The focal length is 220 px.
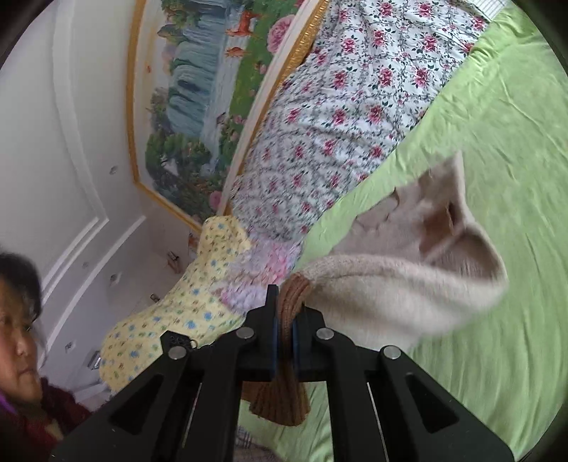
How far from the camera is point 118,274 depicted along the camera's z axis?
231.7cm

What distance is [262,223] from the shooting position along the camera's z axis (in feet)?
3.239

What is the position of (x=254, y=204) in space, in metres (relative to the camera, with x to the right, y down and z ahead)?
(-0.117, -0.128, 0.932)

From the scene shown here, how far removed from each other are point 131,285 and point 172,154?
2407 millimetres

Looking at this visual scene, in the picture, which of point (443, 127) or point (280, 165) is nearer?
point (443, 127)

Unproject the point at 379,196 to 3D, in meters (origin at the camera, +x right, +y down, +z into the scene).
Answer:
(0.264, -0.103, 0.547)

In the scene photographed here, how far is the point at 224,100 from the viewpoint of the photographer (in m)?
0.859

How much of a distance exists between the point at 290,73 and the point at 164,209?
167.1 centimetres

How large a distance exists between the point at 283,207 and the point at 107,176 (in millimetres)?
1611

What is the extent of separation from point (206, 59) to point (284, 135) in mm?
609

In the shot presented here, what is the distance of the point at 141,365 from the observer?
548 millimetres

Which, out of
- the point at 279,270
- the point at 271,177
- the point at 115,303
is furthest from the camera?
the point at 115,303

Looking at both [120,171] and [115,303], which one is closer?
[120,171]

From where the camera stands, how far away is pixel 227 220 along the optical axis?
1.202m

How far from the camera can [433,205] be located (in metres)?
0.317

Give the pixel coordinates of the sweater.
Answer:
(397, 284)

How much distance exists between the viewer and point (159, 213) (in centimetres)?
208.6

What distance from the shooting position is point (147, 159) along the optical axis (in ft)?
4.766
